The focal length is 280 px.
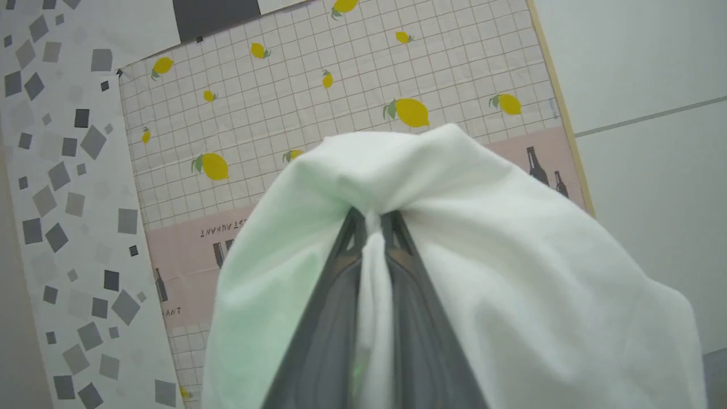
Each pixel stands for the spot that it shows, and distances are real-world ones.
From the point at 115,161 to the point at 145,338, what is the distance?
580 millimetres

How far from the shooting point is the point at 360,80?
2.519 feet

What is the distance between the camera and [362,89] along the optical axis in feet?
2.51

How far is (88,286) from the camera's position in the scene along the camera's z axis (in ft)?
3.00

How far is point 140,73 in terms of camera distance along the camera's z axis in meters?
0.82

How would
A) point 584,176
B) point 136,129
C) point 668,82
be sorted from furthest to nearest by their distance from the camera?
point 136,129
point 584,176
point 668,82

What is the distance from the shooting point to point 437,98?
74.0cm

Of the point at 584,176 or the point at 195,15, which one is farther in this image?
the point at 195,15

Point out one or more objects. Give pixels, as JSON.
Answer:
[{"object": "garment", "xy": [511, 256]}]

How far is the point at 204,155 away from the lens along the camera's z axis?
753mm

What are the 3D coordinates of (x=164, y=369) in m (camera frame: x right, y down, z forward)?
(-0.637, 0.568, 0.880)

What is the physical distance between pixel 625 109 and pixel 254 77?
35.07 inches

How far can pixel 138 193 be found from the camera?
84.4 cm

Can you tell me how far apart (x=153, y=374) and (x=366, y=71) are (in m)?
1.17

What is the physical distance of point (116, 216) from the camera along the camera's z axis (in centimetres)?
87.8

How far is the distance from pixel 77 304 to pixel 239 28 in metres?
1.08

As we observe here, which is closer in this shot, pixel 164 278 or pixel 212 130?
pixel 212 130

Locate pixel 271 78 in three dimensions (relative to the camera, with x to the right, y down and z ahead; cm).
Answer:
(-24.4, -31.8, 75.9)
